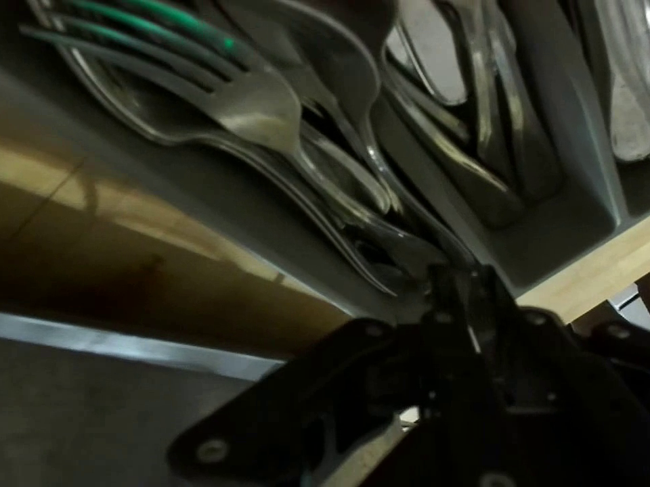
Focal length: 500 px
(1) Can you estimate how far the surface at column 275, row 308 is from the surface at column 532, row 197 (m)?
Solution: 0.146 m
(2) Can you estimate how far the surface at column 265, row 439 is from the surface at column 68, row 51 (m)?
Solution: 0.098 m
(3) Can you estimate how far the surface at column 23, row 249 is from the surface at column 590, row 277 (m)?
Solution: 0.335 m
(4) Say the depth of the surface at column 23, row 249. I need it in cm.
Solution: 20.2 cm
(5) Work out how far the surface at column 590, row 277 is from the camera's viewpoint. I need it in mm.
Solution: 340 mm
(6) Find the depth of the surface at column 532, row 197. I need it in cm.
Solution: 24.5 cm
